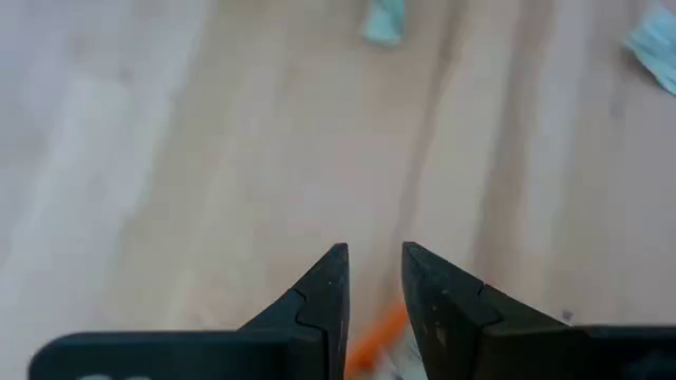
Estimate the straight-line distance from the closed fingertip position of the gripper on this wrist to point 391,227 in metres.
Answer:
0.114

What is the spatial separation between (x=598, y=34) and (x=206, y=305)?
1.058 ft

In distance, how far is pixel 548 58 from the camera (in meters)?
0.232

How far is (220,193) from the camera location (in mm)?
240

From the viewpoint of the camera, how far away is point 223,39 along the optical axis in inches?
10.51

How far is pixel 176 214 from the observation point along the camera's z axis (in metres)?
0.241

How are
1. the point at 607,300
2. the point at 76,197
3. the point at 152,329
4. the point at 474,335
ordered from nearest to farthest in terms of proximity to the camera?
the point at 474,335 → the point at 607,300 → the point at 152,329 → the point at 76,197

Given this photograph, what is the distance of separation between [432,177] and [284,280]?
118 mm

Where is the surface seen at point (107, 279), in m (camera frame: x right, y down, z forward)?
(-0.163, 0.060, 0.237)

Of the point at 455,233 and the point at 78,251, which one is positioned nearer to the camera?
the point at 455,233

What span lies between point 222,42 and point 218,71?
0.025m

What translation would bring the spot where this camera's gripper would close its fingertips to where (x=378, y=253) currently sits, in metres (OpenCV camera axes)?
(0.014, 0.019, 0.110)

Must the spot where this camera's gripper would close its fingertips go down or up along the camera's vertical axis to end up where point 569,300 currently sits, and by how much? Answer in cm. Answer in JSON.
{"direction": "down", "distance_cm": 4.4}

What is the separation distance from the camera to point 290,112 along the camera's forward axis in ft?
0.809

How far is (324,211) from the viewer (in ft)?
0.751

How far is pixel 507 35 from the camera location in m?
0.239

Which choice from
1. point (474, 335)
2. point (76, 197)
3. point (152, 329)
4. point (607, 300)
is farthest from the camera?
point (76, 197)

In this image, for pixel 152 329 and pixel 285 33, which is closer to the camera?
pixel 152 329

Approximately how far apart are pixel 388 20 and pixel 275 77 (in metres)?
0.092

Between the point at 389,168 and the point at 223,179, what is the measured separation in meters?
0.117

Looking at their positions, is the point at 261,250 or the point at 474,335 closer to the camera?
the point at 474,335

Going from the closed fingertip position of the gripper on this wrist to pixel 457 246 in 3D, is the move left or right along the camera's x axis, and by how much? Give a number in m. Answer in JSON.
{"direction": "right", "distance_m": 0.063}

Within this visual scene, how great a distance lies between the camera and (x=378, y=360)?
20.6 centimetres

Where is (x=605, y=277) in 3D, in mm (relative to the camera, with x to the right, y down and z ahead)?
(157, 49, 201)

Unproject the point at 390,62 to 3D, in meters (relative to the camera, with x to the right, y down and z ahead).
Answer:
(0.036, -0.094, 0.245)

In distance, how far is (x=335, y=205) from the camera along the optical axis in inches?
9.01

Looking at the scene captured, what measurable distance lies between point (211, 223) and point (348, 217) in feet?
0.311
